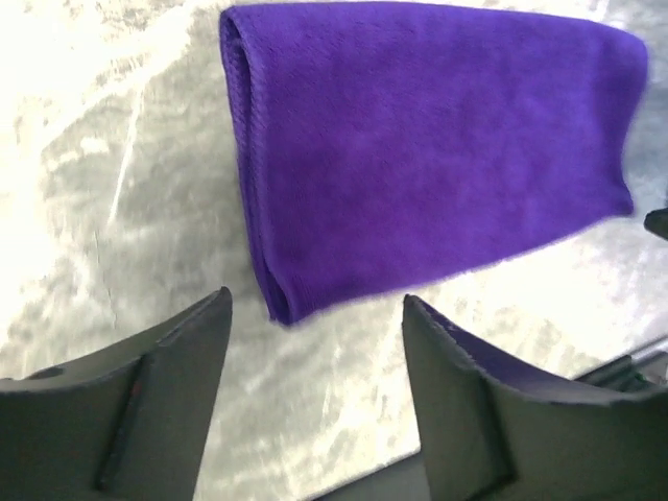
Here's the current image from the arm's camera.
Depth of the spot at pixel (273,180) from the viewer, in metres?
0.178
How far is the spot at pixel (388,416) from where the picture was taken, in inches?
10.9
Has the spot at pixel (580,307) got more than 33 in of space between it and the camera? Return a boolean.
false
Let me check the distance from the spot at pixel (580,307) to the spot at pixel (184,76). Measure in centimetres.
38.1
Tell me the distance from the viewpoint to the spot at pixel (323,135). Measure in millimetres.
182
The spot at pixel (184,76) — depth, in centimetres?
16.8
